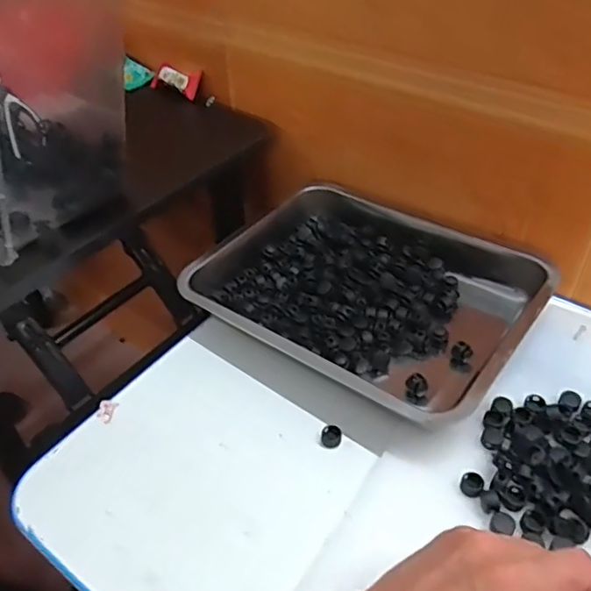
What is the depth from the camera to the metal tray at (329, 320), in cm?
61.0
